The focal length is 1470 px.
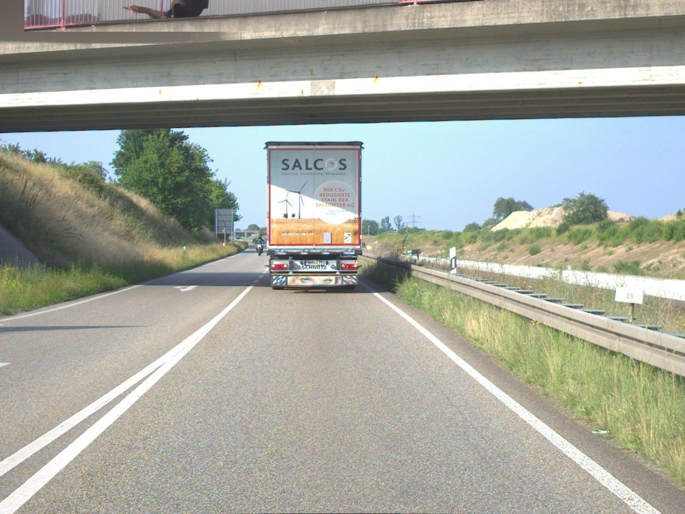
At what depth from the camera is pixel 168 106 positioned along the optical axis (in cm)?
4052

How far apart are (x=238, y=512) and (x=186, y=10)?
29.0 meters

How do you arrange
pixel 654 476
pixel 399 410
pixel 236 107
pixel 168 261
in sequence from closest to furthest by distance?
pixel 654 476 < pixel 399 410 < pixel 236 107 < pixel 168 261

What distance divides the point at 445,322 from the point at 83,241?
34.8m

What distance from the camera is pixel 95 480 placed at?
912 cm

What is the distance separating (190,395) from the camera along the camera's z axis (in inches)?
562

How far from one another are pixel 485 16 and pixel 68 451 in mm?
22968

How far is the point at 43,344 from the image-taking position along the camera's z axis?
821 inches

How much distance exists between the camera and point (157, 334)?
22865 millimetres

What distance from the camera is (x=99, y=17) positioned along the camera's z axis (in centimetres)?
3726

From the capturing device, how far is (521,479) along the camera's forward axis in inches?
378

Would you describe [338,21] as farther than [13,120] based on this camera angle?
No

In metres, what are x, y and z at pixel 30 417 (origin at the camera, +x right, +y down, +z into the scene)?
(-2.63, 1.34, 12.35)

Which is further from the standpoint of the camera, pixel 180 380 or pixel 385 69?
pixel 385 69

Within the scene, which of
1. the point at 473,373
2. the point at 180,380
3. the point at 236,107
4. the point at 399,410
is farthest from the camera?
the point at 236,107

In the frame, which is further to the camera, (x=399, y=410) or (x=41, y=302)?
(x=41, y=302)

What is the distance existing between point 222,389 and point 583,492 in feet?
21.1

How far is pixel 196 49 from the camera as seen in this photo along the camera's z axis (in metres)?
36.6

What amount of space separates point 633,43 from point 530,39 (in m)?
2.38

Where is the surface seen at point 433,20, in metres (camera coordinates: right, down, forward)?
(2.01, -5.18, 32.38)

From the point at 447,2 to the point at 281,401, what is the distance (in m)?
20.1

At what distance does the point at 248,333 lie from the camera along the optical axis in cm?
2317

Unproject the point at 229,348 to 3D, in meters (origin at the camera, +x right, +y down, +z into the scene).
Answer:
(-1.55, 1.25, 20.20)
